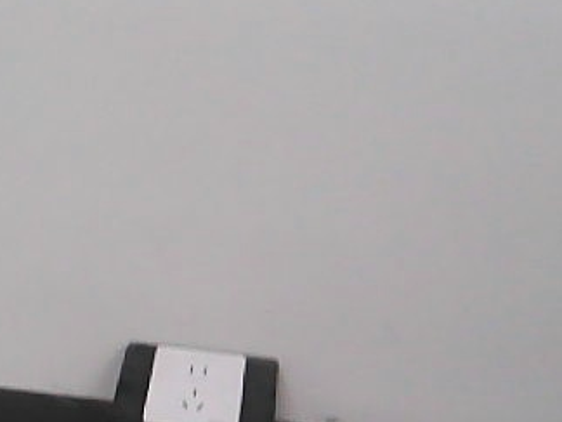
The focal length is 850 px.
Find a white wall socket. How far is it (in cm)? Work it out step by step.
Pixel: (195, 389)
Opposite edges: (149, 384), (242, 396)
Apparent size = √((242 − 149)² + (396 − 384)²) = 94 px
True size ≈ 8.5 cm
Distance = focal length × true size / apparent size = 850 × 8.5 / 94 = 76.9 cm
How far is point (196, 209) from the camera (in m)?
0.776
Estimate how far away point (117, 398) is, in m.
0.778
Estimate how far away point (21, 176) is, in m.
0.788
